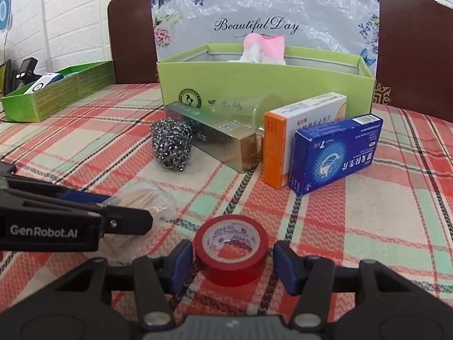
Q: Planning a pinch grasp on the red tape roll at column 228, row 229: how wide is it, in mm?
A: About 41 mm.
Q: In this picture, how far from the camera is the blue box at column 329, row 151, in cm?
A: About 20.1 cm.
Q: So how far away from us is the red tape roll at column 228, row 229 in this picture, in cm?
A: About 15.4 cm.
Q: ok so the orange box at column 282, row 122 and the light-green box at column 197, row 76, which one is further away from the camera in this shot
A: The light-green box.
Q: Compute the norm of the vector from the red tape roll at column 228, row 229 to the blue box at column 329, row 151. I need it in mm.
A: About 110 mm.
